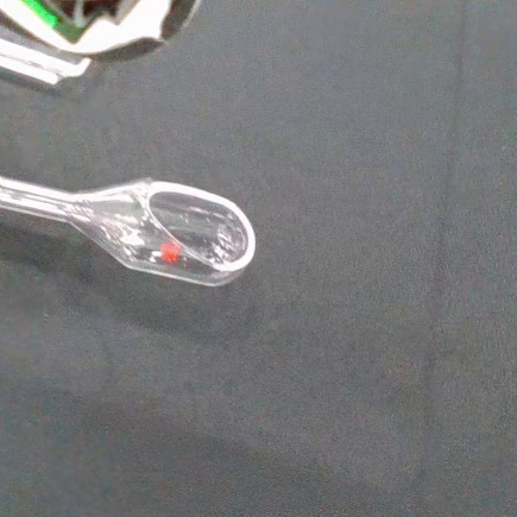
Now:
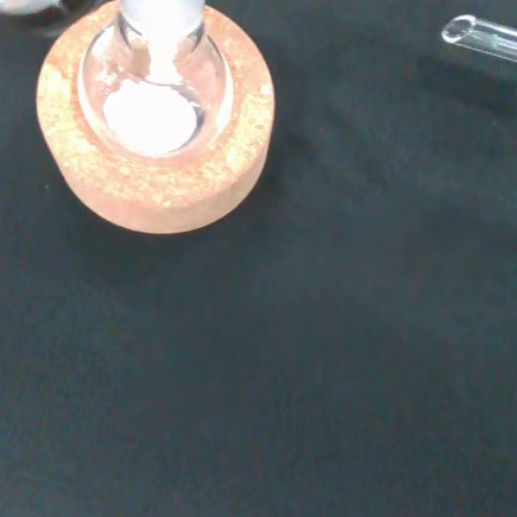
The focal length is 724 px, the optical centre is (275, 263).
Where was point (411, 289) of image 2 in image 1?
out of view
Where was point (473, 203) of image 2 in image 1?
[0, 361]
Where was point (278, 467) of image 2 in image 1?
out of view
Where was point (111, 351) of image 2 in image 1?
out of view
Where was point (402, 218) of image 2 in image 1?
out of view
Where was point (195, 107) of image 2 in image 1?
out of view
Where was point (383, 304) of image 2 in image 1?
out of view
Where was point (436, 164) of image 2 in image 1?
out of view
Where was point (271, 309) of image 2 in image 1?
out of view
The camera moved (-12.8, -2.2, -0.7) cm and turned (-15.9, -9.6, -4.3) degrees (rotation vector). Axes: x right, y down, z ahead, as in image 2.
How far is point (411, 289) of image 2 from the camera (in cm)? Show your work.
In image 1: out of view, so can't triangulate
Depth by eye ≈ 26.5 cm
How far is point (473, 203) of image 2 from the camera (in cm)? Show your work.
In image 1: (0, 361)
Lens distortion: small
Without the rotation = (0, 361) rotated by (15.9, 9.6, 4.3) degrees = (132, 143)
Disparity in x = 132 - 473 = -341 px
Pixels from centre = 132 - 275 = -143 px
Depth = (focal length * move right - pixels from centre * move ahead) / disparity = (724 * (-12.8) - (-143) * (-0.7)) / (-341) = (-9267.2 - 100.1) / (-341) = -9367.3 / (-341) = 27.5 cm
